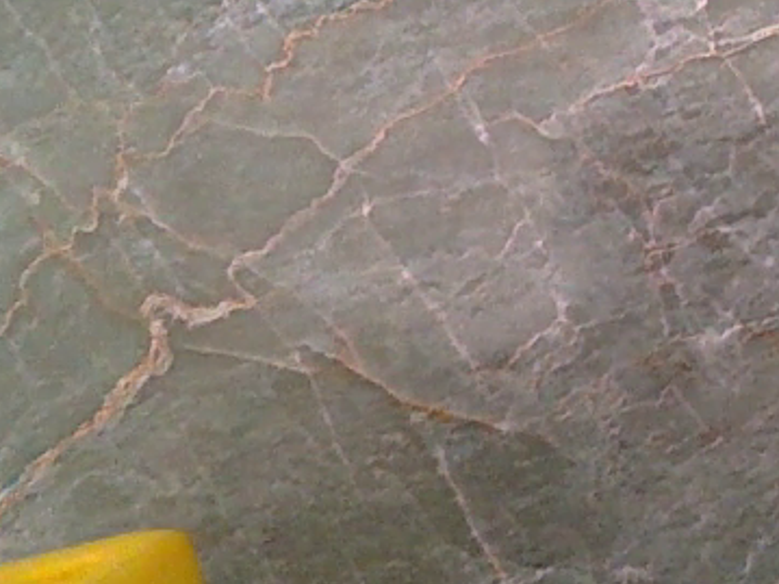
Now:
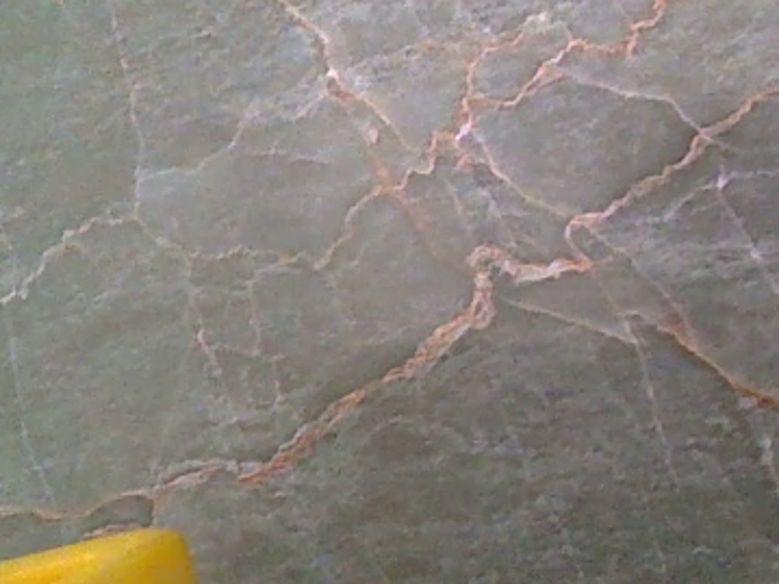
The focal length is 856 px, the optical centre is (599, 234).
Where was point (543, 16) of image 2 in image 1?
[182, 67]
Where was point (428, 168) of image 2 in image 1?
[92, 225]
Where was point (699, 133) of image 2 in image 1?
[340, 164]
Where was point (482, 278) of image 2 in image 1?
[157, 326]
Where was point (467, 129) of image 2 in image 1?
[124, 183]
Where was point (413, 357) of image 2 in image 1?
[100, 410]
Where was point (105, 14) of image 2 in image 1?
out of view
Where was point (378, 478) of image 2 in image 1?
[82, 533]
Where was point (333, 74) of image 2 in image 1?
out of view
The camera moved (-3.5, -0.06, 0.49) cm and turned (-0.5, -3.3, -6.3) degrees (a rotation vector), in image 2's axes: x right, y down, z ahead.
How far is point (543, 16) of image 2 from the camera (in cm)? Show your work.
Same point in image 1: (182, 67)
Lens distortion: small
With the camera's turn undone = (182, 67) rotated by (0.5, 3.3, 6.3) degrees = (261, 22)
Shift in x = 261 - 543 = -282 px
Pixels from centre = 261 - 599 = -338 px
Depth = (focal length * move right - pixels from centre * move ahead) / shift = (856 * (-3.5) - (-338) * 0.49) / (-282) = (-2996 - (-165.62)) / (-282) = -2830.38 / (-282) = 10.0 cm
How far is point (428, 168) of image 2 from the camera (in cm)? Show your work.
Same point in image 1: (92, 225)
Lens distortion: small
With the camera's turn undone = (92, 225) rotated by (0.5, 3.3, 6.3) degrees = (160, 167)
Shift in x = 160 - 428 = -268 px
Pixels from centre = 160 - 599 = -439 px
Depth = (focal length * move right - pixels from centre * move ahead) / shift = (856 * (-3.5) - (-439) * 0.49) / (-268) = (-2996 - (-215.11)) / (-268) = -2780.89 / (-268) = 10.4 cm
